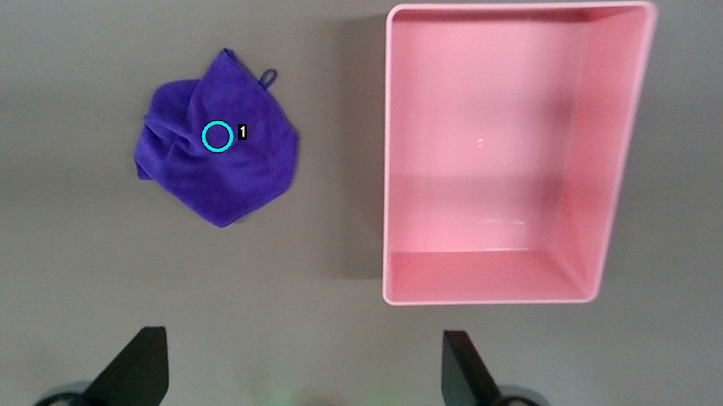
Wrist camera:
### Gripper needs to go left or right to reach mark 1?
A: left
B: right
A

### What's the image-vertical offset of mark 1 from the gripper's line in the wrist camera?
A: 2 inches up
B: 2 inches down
A

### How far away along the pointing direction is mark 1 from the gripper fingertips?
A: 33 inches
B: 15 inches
B

